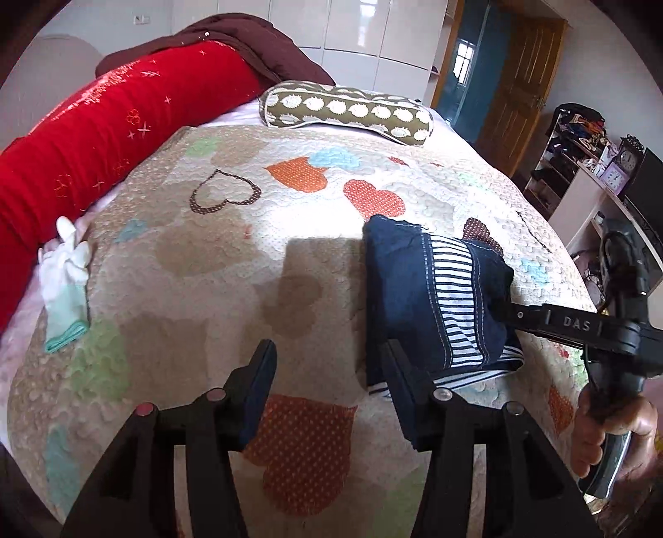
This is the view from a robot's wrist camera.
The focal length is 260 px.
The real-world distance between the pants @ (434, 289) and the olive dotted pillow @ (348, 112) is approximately 47.7 cm.
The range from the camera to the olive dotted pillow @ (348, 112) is 47.8 cm.
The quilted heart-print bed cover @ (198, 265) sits 23.1 cm from the camera.
